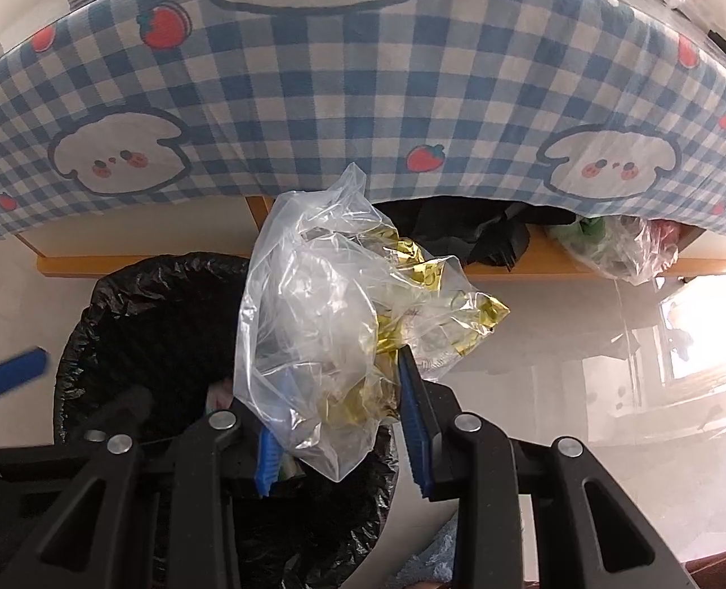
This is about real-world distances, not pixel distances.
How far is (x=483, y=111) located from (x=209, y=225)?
26.4 cm

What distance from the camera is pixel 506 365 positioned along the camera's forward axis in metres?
0.49

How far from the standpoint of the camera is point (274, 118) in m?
0.16

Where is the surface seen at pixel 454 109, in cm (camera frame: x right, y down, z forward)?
(4.8, -9.5, 15.7)

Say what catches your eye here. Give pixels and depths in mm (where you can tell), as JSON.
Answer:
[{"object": "clear plastic bag", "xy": [317, 310]}, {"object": "wooden shelf", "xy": [565, 270], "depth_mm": 366}, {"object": "blue checked cloth", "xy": [340, 72], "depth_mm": 136}]

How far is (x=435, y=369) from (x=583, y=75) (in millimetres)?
161

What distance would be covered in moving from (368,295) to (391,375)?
26 mm

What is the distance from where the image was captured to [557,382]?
483mm

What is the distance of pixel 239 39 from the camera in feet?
0.37

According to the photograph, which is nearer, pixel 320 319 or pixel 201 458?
pixel 201 458

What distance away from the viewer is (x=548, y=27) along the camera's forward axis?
0.10 metres

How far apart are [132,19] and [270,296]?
0.14 meters

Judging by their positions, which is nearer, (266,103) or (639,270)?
(266,103)

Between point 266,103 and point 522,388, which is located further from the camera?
point 522,388

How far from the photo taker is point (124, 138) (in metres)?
0.16

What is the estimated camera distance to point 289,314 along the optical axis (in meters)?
0.10

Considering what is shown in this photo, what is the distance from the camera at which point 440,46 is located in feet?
0.40

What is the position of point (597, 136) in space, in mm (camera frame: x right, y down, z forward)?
(145, -93, 160)
